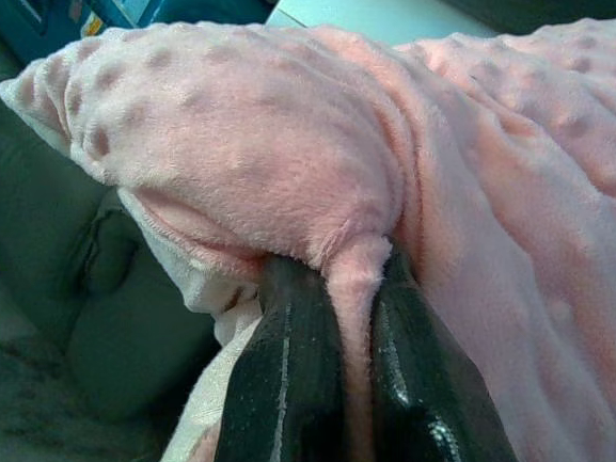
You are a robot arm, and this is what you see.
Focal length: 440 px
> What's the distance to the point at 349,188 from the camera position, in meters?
about 0.083 meters
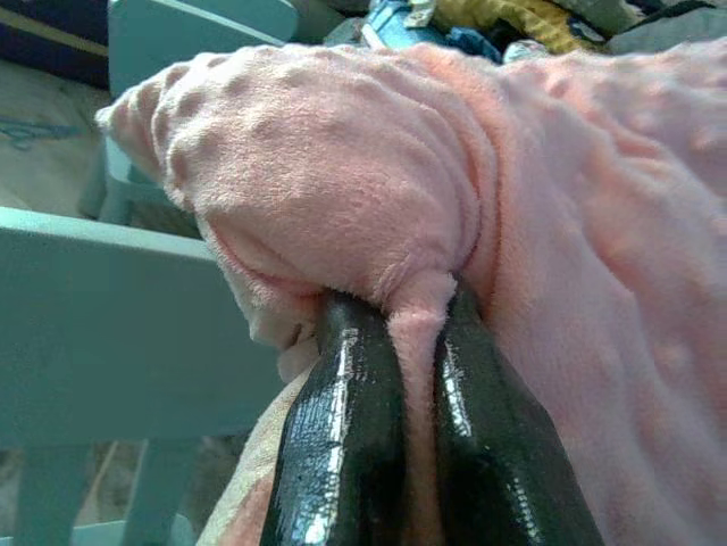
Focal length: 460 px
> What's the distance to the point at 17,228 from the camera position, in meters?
about 0.278 meters
